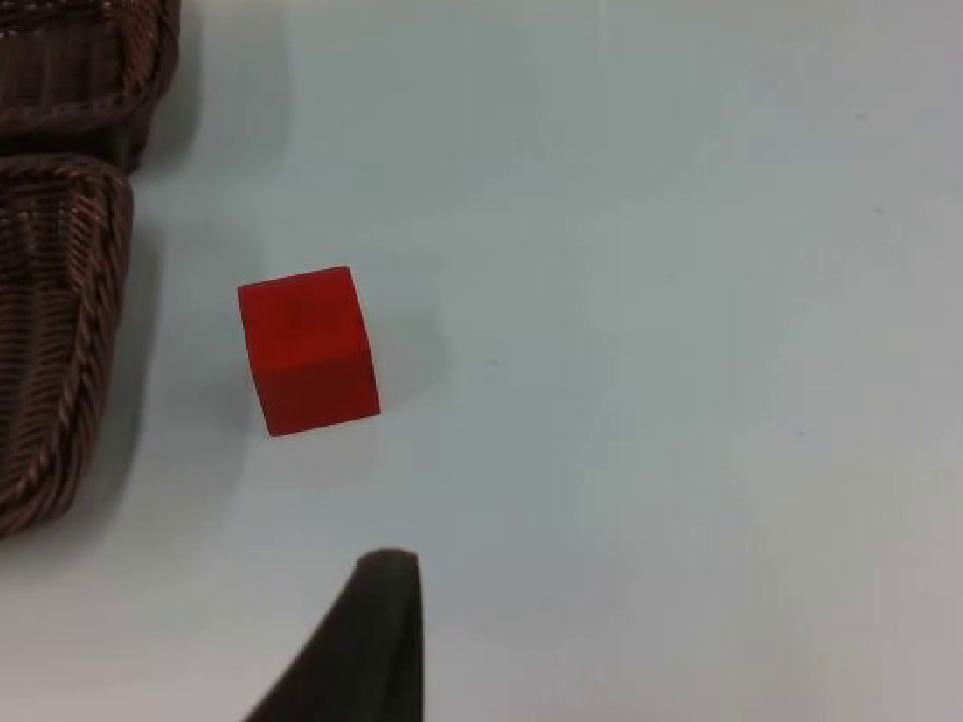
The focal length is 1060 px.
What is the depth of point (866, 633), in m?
0.40
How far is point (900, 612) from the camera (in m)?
0.41
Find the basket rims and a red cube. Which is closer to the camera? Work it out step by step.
Basket rims: pixel (32, 179), depth ~ 48.0 cm
Red cube: pixel (308, 350), depth ~ 43.3 cm
Compare the depths: 43.3 < 48.0
Closer: red cube
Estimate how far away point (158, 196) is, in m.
0.56
